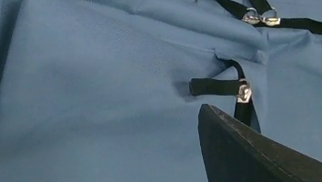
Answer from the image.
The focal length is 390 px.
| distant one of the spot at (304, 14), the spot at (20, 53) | spot at (304, 14) |
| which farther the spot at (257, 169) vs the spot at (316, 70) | spot at (316, 70) |
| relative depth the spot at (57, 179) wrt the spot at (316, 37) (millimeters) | -84 |
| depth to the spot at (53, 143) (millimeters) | 216 |
